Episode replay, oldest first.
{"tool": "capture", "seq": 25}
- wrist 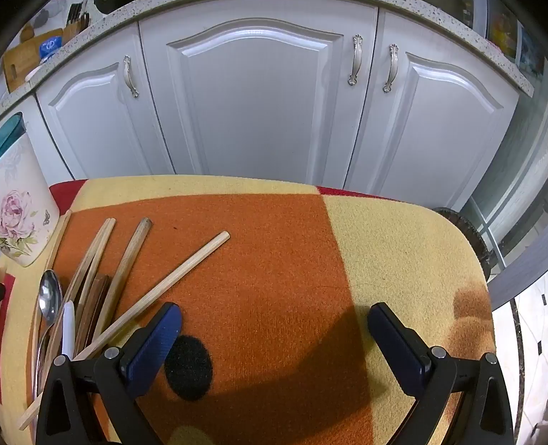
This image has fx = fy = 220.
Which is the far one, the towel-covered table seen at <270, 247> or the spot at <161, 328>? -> The towel-covered table seen at <270, 247>
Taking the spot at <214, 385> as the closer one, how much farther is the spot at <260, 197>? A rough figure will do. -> 8 cm
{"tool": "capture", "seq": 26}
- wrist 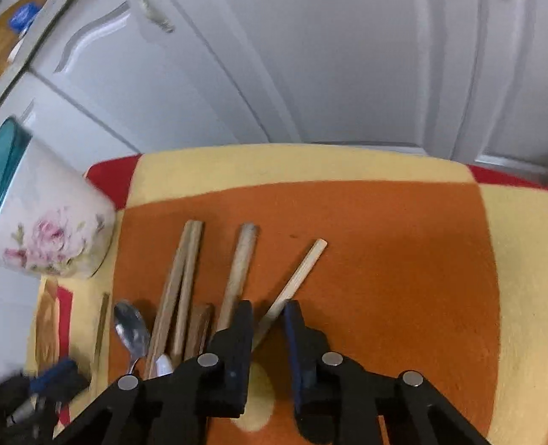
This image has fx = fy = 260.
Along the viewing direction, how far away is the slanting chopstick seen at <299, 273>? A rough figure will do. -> 13 cm
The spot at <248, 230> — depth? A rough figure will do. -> 14 cm
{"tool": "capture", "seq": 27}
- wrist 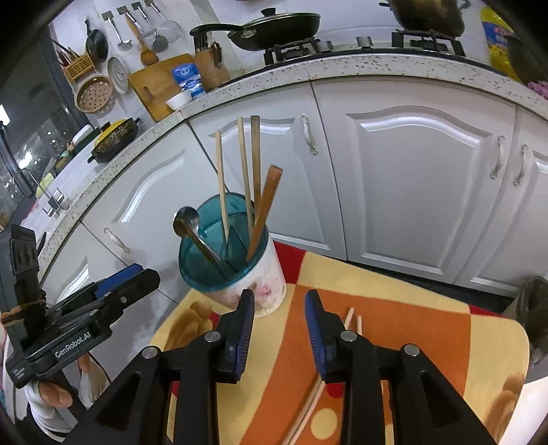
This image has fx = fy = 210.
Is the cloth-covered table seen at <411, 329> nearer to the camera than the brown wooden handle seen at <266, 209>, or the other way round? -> The brown wooden handle
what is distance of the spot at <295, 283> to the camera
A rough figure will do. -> 31 cm
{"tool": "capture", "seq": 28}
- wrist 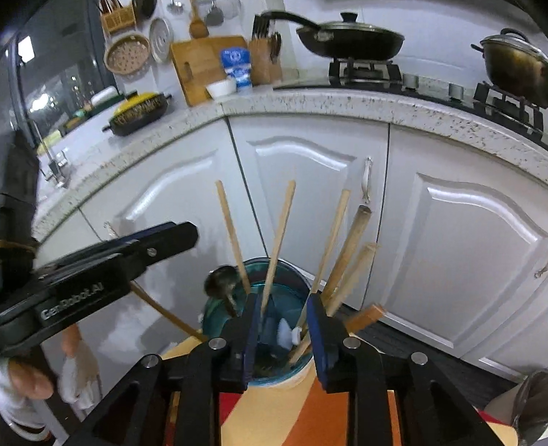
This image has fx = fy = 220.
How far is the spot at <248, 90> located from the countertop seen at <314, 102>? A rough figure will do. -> 43 cm
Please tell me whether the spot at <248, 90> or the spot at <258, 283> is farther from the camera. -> The spot at <248, 90>
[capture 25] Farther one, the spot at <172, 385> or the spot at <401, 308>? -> The spot at <401, 308>
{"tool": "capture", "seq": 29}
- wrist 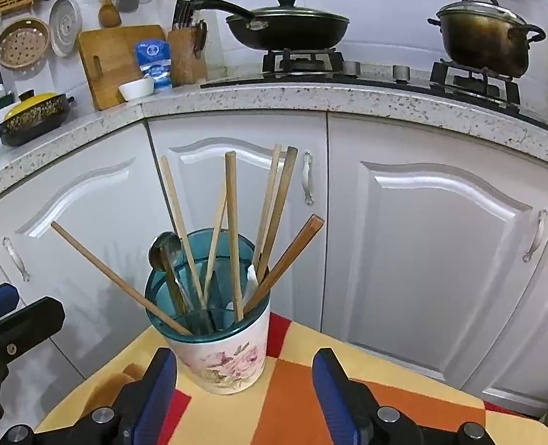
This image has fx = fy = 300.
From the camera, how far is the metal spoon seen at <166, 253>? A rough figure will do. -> 29 cm
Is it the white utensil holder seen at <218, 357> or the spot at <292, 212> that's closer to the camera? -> The white utensil holder seen at <218, 357>
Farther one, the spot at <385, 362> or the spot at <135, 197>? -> The spot at <135, 197>
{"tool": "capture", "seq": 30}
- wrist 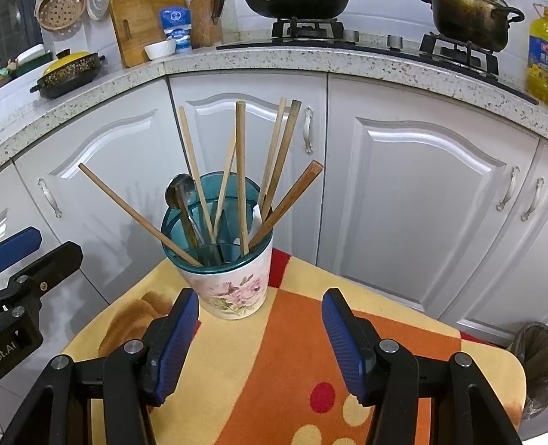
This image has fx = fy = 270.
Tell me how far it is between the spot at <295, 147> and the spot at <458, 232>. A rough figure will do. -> 43 cm
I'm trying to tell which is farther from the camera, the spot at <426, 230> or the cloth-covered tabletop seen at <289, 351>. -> The spot at <426, 230>
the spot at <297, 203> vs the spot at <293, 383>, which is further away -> The spot at <297, 203>
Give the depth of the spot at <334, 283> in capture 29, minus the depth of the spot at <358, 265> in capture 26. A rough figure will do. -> 56 cm
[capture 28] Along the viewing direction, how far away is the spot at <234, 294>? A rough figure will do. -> 24 cm
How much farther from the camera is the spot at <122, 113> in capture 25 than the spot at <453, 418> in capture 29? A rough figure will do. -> 16 cm
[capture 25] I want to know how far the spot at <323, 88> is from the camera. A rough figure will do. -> 36 cm
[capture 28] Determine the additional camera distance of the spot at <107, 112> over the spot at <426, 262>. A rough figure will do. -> 27 cm
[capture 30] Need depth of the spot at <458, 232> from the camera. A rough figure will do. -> 50 cm
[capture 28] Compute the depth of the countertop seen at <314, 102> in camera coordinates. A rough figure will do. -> 38 cm
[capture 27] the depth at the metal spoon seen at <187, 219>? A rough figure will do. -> 25 cm
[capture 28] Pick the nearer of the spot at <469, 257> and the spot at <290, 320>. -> The spot at <290, 320>
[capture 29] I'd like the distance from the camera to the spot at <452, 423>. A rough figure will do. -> 23 cm
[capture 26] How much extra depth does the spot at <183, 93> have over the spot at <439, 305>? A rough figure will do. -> 40 cm
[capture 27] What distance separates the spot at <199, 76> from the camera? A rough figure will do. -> 67 cm
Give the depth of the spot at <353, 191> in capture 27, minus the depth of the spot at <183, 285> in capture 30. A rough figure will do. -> 17 cm
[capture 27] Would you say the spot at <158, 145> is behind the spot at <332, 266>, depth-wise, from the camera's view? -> Yep
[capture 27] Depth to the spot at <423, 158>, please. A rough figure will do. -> 34 cm
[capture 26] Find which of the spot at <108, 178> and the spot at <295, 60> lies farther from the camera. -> The spot at <295, 60>
